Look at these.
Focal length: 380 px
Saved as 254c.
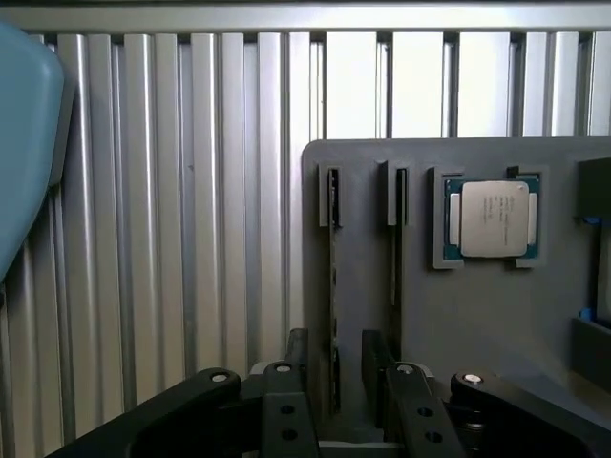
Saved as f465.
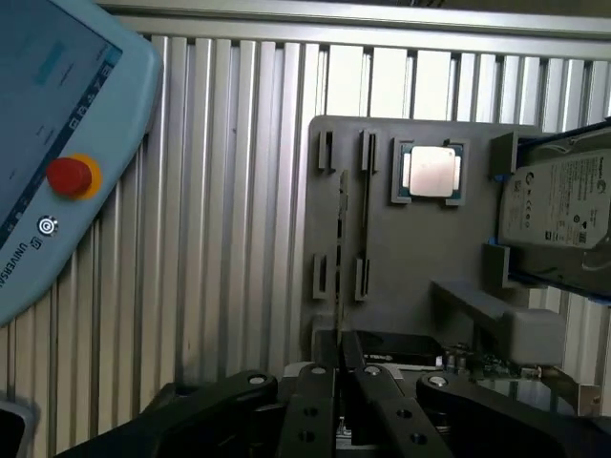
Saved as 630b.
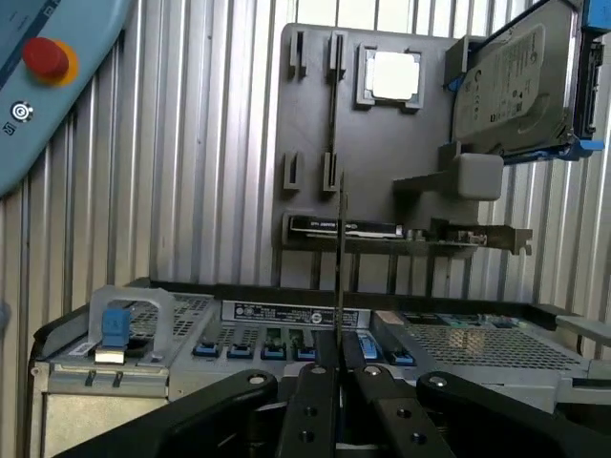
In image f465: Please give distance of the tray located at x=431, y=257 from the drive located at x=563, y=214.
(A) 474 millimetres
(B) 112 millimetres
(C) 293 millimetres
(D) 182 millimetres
B
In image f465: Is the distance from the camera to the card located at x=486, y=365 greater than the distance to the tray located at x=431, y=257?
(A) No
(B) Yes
A
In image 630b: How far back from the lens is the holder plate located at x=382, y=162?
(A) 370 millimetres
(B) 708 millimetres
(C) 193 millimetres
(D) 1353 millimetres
A
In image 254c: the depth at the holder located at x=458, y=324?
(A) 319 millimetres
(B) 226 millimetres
B
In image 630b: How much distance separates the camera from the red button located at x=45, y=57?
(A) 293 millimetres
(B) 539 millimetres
A
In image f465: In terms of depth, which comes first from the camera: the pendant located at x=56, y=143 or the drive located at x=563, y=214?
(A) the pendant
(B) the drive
B
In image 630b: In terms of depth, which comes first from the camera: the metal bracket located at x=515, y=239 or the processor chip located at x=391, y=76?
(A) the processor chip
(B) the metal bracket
B
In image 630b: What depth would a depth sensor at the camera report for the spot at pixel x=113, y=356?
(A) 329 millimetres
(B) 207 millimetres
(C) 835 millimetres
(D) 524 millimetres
B
